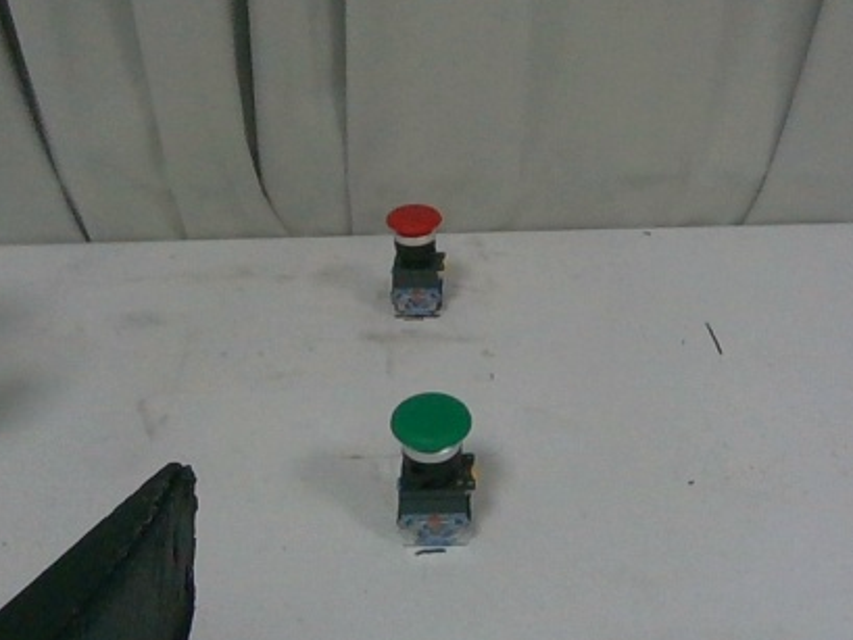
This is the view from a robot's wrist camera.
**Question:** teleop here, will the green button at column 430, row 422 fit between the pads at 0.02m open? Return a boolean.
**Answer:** False

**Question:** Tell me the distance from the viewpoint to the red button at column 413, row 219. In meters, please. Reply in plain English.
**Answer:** Relative to the camera, the red button at column 413, row 219 sits at a depth of 0.572m.

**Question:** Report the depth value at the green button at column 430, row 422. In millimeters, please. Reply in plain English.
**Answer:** Along the camera's viewing axis, the green button at column 430, row 422 is 383mm out.

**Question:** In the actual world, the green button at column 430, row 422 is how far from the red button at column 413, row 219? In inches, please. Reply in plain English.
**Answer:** From the green button at column 430, row 422 to the red button at column 413, row 219 it is 8.6in.

